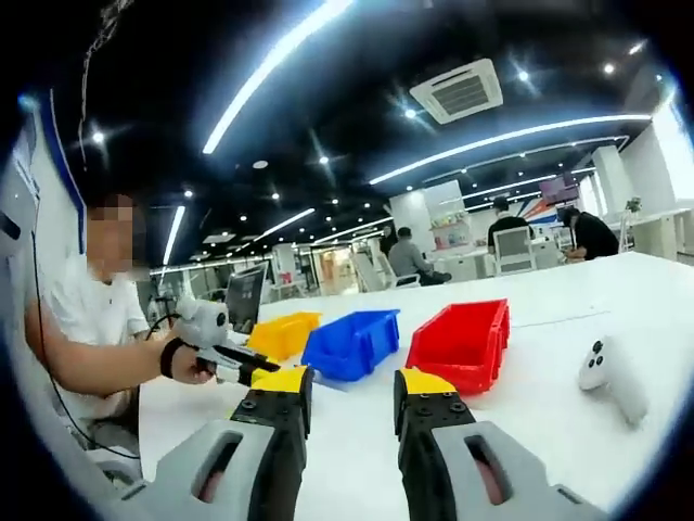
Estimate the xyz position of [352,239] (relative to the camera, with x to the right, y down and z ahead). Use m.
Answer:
(0.012, -0.521, 5.213)

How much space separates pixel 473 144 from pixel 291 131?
2.95 metres

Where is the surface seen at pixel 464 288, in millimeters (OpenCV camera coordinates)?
(446, 103, 830)

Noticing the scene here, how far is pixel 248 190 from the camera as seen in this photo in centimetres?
374.5

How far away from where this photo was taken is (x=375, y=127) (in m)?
2.70

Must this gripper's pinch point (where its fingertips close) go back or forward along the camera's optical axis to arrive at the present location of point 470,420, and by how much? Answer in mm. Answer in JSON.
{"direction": "back", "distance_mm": 70}

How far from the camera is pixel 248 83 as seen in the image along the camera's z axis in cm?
135.6

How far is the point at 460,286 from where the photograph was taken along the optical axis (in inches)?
35.52

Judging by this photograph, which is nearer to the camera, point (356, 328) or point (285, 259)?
point (356, 328)

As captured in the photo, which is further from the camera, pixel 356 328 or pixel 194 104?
pixel 194 104

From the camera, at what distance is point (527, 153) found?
3452 mm

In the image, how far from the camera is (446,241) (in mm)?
3830

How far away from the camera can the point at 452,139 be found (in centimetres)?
308.1

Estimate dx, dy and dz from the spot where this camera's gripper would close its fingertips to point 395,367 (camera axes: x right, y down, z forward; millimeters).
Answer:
(60, 119, 219)

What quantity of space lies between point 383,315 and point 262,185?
155.25 inches

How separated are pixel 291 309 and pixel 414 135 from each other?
3.05 meters

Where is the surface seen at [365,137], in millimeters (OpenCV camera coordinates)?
(193, -1781, 2921)

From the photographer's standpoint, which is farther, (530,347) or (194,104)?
(194,104)

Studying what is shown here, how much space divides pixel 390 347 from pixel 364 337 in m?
0.10

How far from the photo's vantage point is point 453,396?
7.4cm

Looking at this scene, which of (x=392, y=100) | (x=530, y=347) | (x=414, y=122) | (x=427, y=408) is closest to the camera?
(x=427, y=408)

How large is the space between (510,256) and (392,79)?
2.29m

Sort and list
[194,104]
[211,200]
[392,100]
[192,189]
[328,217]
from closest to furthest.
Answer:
[194,104], [392,100], [192,189], [211,200], [328,217]

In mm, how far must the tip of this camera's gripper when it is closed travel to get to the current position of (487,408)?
177

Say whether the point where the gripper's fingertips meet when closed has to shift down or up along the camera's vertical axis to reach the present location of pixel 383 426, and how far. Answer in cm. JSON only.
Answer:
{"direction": "down", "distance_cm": 12.5}

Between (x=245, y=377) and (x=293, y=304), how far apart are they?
1.23 m

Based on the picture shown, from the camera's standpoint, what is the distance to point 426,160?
3738 mm
